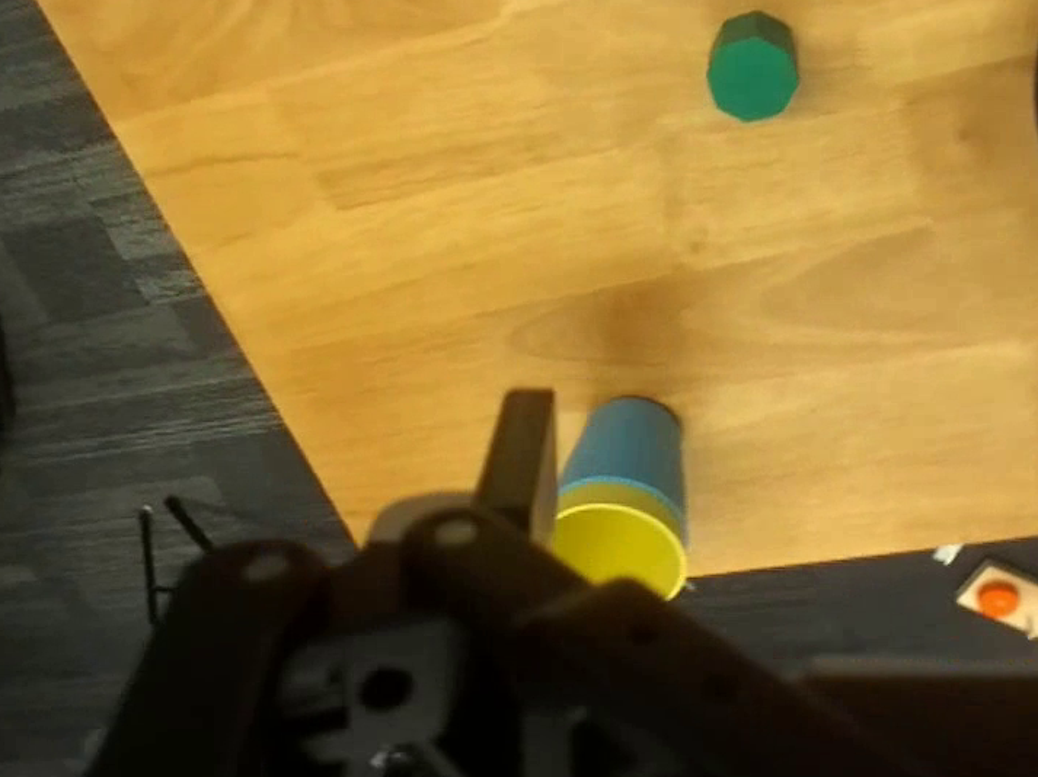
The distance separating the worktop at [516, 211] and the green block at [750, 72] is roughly 6.3 inches.
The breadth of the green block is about 1.5 inches.
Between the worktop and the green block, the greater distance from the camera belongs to the worktop.
